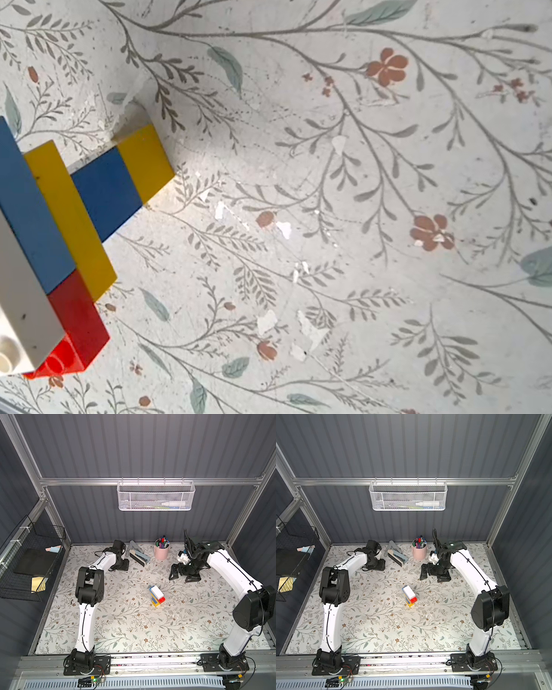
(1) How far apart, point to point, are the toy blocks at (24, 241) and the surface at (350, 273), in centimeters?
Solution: approximately 16.6 centimeters
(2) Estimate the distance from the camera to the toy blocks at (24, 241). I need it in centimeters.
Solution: approximately 17.4 centimeters
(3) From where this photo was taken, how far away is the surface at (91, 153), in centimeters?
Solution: approximately 28.9 centimeters
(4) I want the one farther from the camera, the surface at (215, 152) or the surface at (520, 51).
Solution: the surface at (215, 152)
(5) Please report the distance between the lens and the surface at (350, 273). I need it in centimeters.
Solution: approximately 27.7 centimeters
